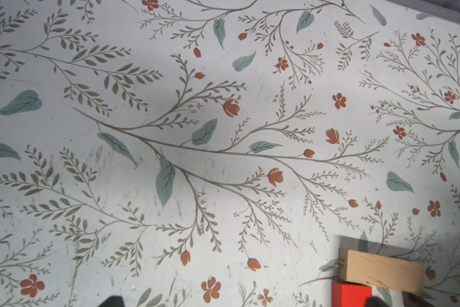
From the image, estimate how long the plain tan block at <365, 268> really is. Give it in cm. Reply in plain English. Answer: A ruler laid along the plain tan block at <365, 268> would read about 7.8 cm.
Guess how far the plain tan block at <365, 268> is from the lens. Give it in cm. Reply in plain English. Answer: The plain tan block at <365, 268> is at a depth of 21.4 cm.
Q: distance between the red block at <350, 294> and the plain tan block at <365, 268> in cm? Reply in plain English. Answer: Taking depth into account, the red block at <350, 294> and the plain tan block at <365, 268> are 2.5 cm apart.
